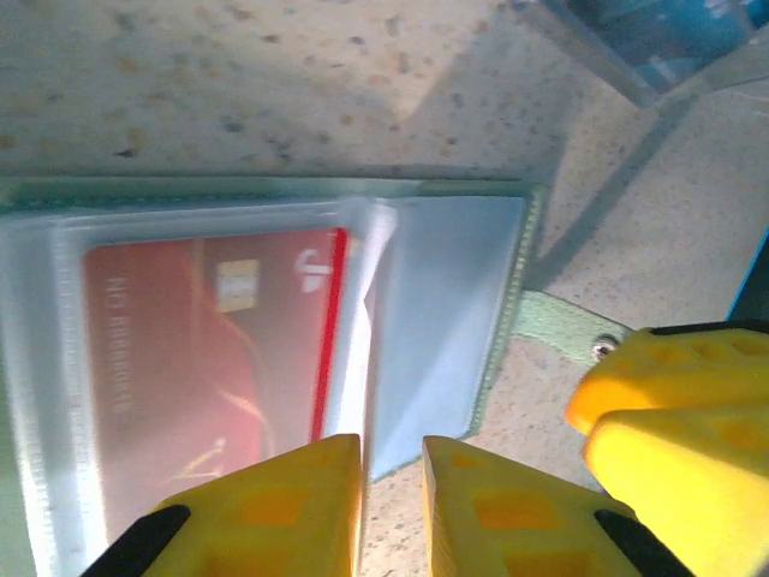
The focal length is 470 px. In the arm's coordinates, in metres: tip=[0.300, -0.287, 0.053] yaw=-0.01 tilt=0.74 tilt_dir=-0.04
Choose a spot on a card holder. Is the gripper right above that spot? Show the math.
Card holder: at (457, 301)
Where the gripper would land: (301, 381)
Gap right in the picture: about 0.057 m
Gap up in the picture: about 0.001 m
Picture right, in the arm's axes = (cos(yaw), sin(yaw)) = (cos(-0.01), sin(-0.01)) = (1.000, -0.010)
Picture up, in the arm's axes = (-sin(yaw), cos(yaw)) = (0.010, 1.000)
Move = gap right * picture right + gap up * picture up = 0.057 * (1.000, -0.010) + 0.001 * (0.010, 1.000) = (0.057, 0.000) m
Goal = tip + move = (0.300, -0.287) + (0.057, 0.000) = (0.357, -0.287) m
Length of the move = sqrt(0.057^2 + 0.000^2) = 0.057 m
Lined up (within 0.02 m)? 0.057 >= 0.02, so no
